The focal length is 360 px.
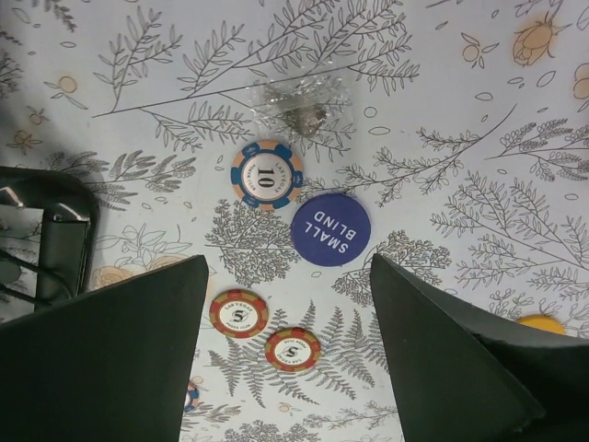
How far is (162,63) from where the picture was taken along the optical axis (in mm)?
179

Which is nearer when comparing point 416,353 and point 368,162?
point 416,353

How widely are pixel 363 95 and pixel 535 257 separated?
0.502 ft

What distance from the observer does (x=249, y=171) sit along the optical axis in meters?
0.200

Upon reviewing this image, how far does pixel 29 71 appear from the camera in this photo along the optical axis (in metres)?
0.180

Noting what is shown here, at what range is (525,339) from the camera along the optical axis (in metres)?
0.065

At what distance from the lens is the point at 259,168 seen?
199 millimetres

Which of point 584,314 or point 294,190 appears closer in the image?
point 294,190

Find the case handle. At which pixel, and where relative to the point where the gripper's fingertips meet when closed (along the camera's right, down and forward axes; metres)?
[55,244], offset (-0.129, -0.005, 0.049)

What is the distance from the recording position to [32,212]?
213 mm

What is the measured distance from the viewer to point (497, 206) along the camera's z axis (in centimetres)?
21.3

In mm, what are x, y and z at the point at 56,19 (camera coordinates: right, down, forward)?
(-113, -97, 170)

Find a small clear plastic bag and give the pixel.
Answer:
(299, 111)

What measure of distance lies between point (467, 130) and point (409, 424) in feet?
0.502

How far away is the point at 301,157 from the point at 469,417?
15.2cm

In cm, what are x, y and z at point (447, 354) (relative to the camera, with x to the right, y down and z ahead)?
(3.4, 2.9, 7.8)

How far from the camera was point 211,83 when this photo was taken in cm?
18.3

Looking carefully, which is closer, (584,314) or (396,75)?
(396,75)

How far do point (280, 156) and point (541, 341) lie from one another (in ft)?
0.502
